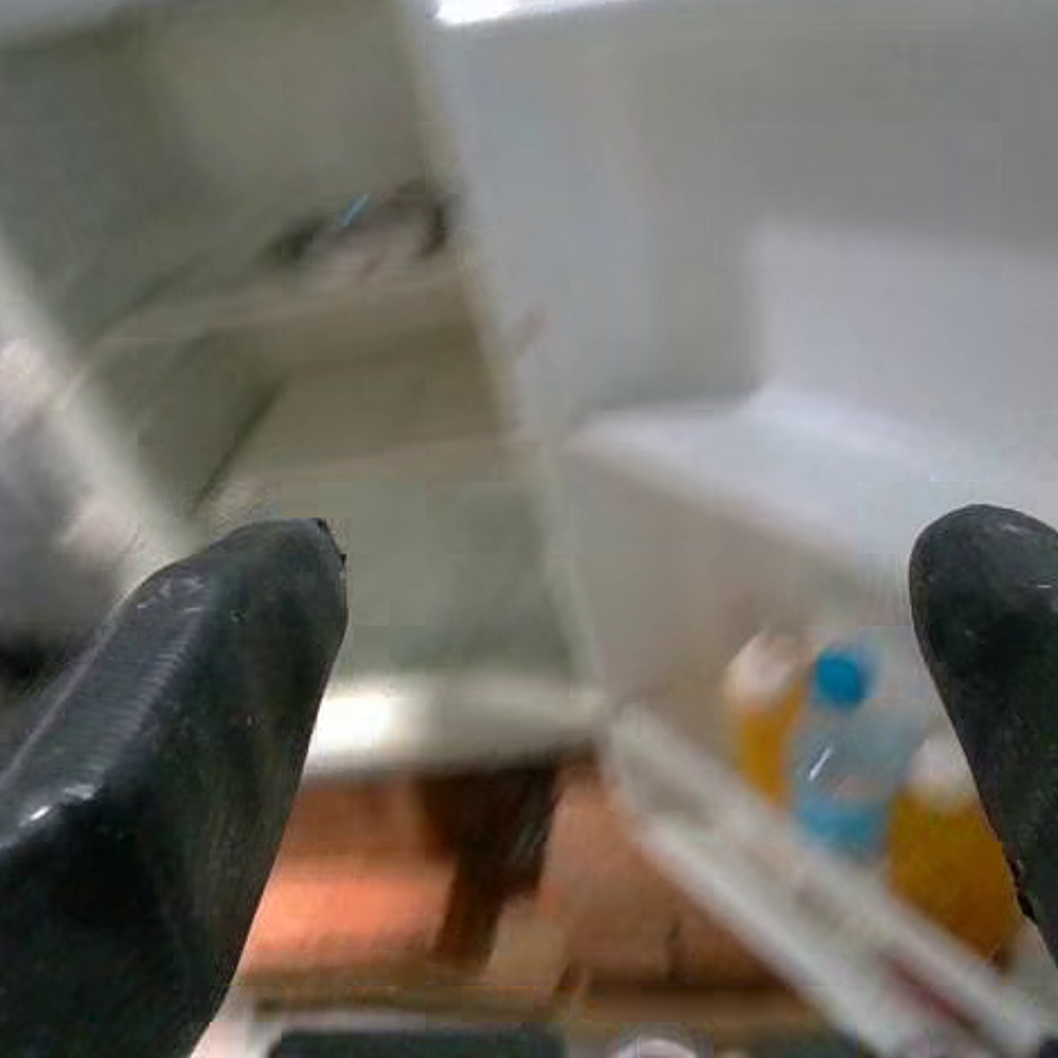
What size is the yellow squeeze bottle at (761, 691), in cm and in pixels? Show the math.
Real size ≈ 9.3 cm
Edges: (751, 783), (768, 633)
Size in the image = √((768 - 751)² + (783 - 633)²) = 151 px
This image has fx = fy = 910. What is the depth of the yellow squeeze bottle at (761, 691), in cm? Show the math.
Distance = focal length · real size / size in the image = 910 · 9.3 / 151 = 56.0 cm
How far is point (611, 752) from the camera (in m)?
0.64
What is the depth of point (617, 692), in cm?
59.4
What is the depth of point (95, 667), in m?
0.07
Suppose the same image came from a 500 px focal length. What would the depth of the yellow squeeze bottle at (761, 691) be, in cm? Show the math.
Distance = focal length · real size / size in the image = 500 · 9.3 / 151 = 30.8 cm
